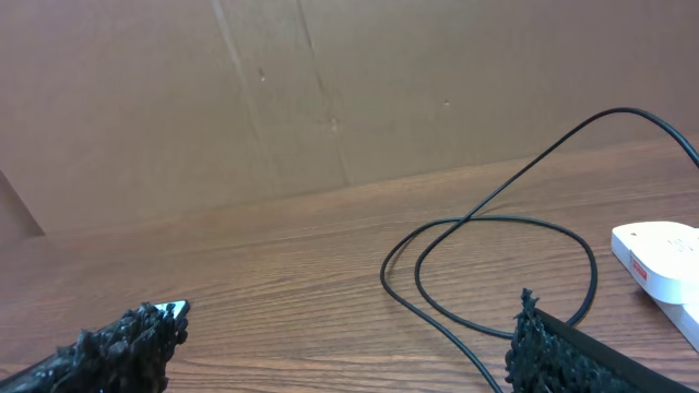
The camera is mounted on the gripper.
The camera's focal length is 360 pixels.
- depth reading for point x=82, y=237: 803 mm
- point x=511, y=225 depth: 427 mm
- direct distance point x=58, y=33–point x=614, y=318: 929 mm
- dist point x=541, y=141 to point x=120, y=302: 683 mm
